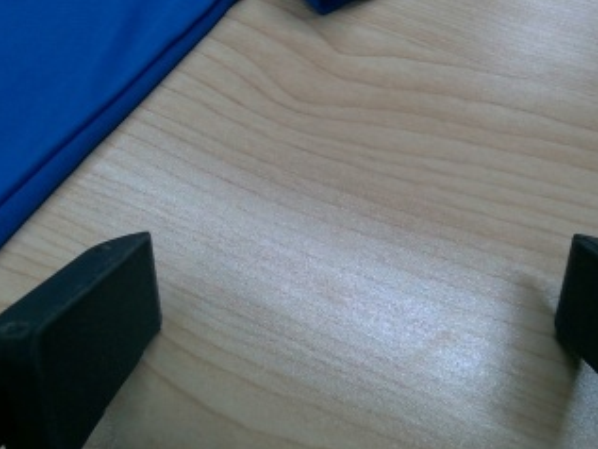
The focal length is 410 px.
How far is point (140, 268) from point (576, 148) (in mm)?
121

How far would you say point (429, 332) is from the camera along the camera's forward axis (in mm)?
94

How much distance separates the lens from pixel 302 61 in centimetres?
13.5

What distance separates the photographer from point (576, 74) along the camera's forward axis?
128 mm

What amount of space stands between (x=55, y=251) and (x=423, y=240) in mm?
95

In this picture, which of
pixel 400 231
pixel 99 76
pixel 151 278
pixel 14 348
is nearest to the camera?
pixel 14 348

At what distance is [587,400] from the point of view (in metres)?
0.09

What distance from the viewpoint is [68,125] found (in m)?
0.12

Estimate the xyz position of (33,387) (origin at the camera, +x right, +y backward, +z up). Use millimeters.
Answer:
(-35, -55, -21)

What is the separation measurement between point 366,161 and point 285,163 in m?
0.02

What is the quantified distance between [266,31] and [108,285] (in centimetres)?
10.8

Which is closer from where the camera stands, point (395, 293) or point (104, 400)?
point (104, 400)

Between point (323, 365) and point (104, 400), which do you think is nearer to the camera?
point (104, 400)

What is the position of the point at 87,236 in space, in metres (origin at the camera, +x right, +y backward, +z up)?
(-0.055, -0.110, -0.003)

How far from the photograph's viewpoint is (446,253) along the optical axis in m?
0.10

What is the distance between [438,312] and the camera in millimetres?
96

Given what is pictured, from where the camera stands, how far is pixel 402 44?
136 mm

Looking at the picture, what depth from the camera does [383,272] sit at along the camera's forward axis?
101 mm

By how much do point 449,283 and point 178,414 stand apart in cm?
6.9

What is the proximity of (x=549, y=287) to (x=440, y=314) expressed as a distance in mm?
29

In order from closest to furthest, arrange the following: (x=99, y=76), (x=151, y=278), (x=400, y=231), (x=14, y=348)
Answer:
(x=14, y=348) → (x=151, y=278) → (x=400, y=231) → (x=99, y=76)

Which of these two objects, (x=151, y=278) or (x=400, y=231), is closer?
(x=151, y=278)

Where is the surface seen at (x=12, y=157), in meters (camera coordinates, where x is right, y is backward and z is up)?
(-0.082, -0.121, 0.019)
